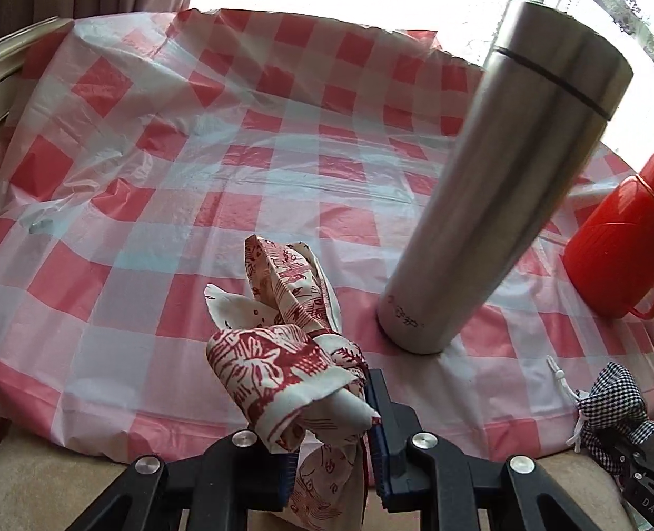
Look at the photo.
Can you tell how far the spot at pixel <262, 126> is from the camera? Answer in centimetres. Just the number.
=> 43.0
Is there a tall stainless steel flask in view? Answer yes or no.
=> Yes
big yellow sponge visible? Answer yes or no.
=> No
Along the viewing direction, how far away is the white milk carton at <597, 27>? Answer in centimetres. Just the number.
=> Not in view
distance from camera to the red-and-white printed cloth at <285, 368>? Answer in centimetres. Just the number.
=> 7.4
